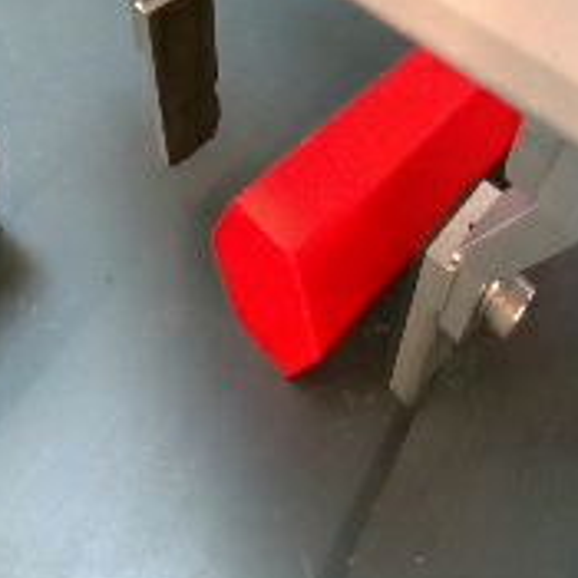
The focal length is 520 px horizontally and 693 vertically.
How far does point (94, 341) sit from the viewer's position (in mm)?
147

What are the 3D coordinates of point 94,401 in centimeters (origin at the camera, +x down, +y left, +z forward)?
(2.3, 5.4, 13.8)

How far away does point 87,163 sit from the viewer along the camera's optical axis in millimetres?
185

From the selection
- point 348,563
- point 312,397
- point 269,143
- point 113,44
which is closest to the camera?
point 348,563

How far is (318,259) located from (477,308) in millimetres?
36

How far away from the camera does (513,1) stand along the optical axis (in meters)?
0.070

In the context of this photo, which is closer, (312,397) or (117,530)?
(117,530)

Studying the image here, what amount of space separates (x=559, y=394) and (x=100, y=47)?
199 millimetres

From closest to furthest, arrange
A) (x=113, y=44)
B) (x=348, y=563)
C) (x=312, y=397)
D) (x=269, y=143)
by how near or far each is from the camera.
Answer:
(x=348, y=563) → (x=312, y=397) → (x=269, y=143) → (x=113, y=44)

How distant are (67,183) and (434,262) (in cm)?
13.0

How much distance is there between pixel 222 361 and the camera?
0.147 metres

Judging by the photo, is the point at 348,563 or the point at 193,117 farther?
the point at 193,117

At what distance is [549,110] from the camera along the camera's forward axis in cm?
7.2

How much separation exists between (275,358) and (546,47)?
0.273 ft

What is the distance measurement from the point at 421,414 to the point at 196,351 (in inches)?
2.50

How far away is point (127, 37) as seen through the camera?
0.224 metres

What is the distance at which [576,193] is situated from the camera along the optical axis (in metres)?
0.088

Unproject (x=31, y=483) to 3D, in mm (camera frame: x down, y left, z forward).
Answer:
(37, 66, 126)

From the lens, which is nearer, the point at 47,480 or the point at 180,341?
the point at 47,480

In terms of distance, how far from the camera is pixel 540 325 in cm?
12.2

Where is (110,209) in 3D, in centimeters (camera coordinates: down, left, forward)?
(-2.0, 6.1, 17.4)

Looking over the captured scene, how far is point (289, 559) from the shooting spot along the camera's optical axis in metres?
0.120

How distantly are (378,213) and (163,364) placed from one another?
0.219ft
